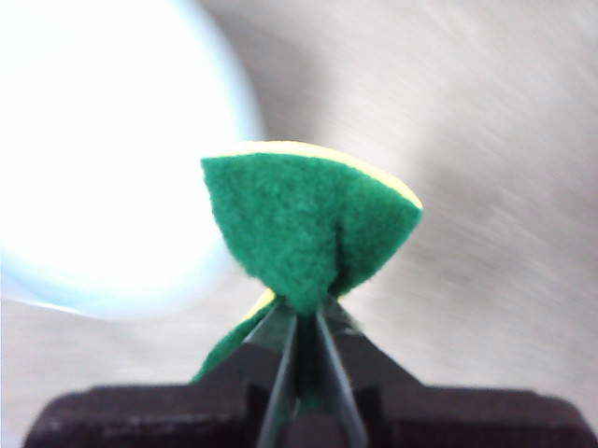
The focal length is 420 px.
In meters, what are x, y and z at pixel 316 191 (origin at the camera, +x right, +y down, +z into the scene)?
(0.003, -0.009, 0.121)

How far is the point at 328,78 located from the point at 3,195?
235 millimetres

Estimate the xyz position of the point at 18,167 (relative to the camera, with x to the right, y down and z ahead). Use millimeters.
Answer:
(-193, -37, 283)

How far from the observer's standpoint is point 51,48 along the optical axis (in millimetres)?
281

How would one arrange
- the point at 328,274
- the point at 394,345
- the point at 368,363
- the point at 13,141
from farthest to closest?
the point at 13,141 > the point at 394,345 > the point at 328,274 > the point at 368,363

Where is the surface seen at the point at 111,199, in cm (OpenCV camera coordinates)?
(-13.0, -1.6, 28.3)

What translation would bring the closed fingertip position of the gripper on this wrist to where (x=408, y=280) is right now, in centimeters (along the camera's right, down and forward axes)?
(6.3, 0.9, 12.4)

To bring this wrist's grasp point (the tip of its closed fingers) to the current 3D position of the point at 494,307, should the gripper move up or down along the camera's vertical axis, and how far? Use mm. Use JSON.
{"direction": "down", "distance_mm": 24}

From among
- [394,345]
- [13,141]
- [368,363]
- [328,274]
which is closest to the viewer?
[368,363]

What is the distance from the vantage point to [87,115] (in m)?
0.282

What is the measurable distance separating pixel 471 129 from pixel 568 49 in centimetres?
7.8

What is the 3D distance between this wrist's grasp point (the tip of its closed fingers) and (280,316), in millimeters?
24

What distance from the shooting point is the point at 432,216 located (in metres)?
0.263

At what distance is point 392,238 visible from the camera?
0.130 meters

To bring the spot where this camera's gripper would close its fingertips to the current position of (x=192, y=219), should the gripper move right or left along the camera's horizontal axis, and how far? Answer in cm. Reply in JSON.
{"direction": "left", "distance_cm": 7.6}

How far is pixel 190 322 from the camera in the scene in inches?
11.07

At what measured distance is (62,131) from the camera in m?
0.282

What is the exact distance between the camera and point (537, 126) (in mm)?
260

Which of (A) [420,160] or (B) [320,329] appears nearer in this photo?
(B) [320,329]

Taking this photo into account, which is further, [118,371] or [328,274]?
[118,371]

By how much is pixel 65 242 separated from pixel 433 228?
24.3 centimetres

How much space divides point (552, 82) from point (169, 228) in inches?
10.31

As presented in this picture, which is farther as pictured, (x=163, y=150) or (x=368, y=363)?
(x=163, y=150)

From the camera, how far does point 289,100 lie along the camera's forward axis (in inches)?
11.45

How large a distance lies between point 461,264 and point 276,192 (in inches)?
6.73

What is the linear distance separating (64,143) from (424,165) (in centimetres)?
23.7

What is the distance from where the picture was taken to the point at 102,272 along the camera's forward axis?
0.287 metres
